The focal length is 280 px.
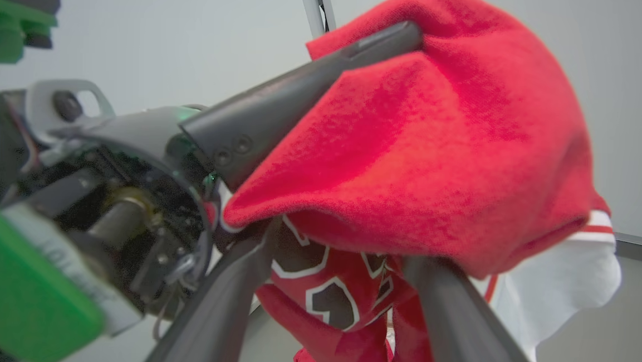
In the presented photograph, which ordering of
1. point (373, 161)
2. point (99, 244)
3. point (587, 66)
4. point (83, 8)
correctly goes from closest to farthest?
point (99, 244), point (373, 161), point (83, 8), point (587, 66)

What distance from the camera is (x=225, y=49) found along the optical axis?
501 millimetres

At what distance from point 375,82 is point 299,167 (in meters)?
0.033

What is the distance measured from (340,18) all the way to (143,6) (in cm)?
44.7

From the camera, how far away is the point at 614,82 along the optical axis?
0.418 meters

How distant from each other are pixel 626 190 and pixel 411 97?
0.670 meters

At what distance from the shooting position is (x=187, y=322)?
62 millimetres

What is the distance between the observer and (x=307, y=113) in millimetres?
80

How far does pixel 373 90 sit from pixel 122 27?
0.484 metres

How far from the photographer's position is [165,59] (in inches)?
17.43

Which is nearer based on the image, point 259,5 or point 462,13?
point 462,13

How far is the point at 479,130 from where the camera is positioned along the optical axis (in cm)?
7.8

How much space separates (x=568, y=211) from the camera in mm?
82

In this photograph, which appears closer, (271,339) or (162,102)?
(162,102)

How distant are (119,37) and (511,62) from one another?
0.507 m

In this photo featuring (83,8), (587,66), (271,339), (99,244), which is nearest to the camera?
(99,244)

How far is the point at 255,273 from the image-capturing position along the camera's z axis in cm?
8.4

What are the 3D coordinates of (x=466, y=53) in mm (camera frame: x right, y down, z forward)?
(45, -39, 83)

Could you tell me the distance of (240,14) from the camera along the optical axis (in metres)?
0.508

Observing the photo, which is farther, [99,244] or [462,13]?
[462,13]

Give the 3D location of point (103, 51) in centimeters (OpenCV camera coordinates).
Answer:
(-31.3, -18.6, 38.8)

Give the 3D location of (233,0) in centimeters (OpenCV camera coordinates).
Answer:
(-15.9, -33.0, 49.6)

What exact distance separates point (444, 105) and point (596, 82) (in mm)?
572
